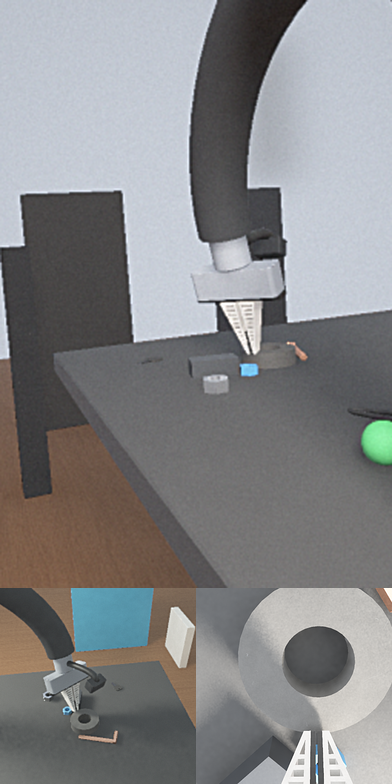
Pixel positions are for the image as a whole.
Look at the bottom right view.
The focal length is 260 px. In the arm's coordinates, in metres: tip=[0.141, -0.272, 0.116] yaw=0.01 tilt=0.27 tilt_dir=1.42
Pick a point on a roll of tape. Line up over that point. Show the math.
Roll of tape: pixel (335, 694)
Spot straight below the gripper: (314, 719)
Gap right in the picture ≈ 0.008 m
Gap up in the picture ≈ 0.021 m
Picture right, in the arm's axes = (cos(yaw), sin(yaw)) = (cos(0.01), sin(0.01)) = (1.000, 0.010)
Picture up, in the arm's axes = (-sin(yaw), cos(yaw)) = (-0.010, 1.000)
Move = gap right · picture right + gap up · picture up = 0.008 · (1.000, 0.010) + 0.021 · (-0.010, 1.000) = (0.008, 0.021) m
Goal = tip + move = (0.141, -0.272) + (0.008, 0.021) = (0.149, -0.251) m
Length of the move = √(0.008² + 0.021²) = 0.022 m
Lined up before the move (within 0.02 m)? 0.022 ≥ 0.02, so no
